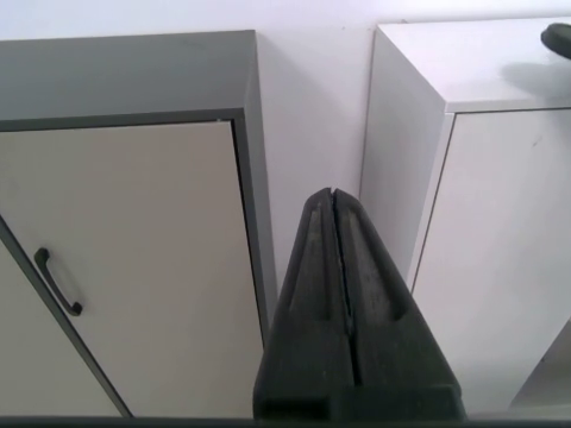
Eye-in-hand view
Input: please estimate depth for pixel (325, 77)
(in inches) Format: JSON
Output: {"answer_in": 23.1}
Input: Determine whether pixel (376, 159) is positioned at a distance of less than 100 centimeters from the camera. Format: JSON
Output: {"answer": true}
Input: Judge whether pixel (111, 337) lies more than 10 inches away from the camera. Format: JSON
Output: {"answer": true}
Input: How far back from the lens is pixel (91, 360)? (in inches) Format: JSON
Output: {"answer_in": 22.0}
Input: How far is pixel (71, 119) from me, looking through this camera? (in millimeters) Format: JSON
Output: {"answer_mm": 337}
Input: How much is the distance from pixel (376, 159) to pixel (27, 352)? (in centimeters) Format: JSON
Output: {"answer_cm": 55.6}
